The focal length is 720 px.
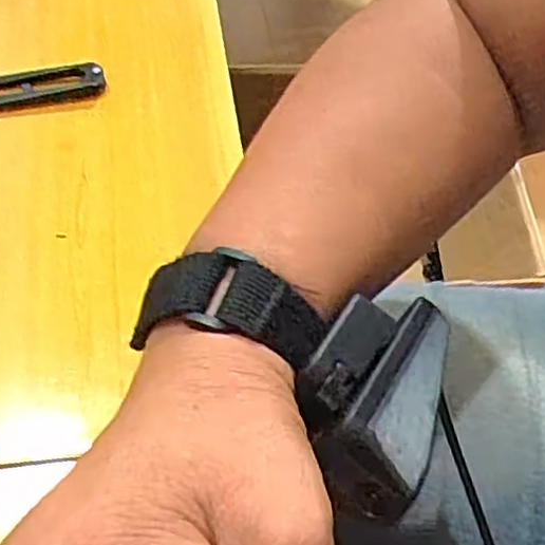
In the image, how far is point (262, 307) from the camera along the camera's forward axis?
7.96 inches

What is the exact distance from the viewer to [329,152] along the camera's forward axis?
0.238m

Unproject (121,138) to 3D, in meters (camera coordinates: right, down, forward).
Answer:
(-0.075, -0.067, 0.359)

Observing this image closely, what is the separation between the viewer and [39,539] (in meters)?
0.151

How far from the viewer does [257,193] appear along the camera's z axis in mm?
229

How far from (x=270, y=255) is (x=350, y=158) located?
0.161ft

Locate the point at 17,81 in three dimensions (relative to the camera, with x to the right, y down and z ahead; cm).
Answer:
(-13.0, -9.7, 36.3)

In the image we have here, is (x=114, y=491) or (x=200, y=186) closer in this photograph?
(x=114, y=491)

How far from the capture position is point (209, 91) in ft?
1.238

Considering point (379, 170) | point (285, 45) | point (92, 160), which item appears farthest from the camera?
point (285, 45)

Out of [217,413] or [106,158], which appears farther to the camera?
[106,158]

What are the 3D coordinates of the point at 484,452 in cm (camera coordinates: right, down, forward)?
(9.7, 8.3, 33.9)

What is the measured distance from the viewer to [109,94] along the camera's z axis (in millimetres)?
371

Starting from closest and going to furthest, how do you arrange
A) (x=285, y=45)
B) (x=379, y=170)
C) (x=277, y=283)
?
1. (x=277, y=283)
2. (x=379, y=170)
3. (x=285, y=45)

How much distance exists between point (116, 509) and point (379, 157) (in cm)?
14.3

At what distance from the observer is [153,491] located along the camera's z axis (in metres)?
0.155

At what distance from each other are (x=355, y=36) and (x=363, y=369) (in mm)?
124

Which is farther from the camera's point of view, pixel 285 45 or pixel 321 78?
pixel 285 45

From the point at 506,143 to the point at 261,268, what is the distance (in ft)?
0.387

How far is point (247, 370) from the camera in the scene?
188 mm

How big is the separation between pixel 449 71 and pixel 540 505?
0.657ft

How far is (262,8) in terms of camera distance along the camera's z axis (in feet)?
3.712
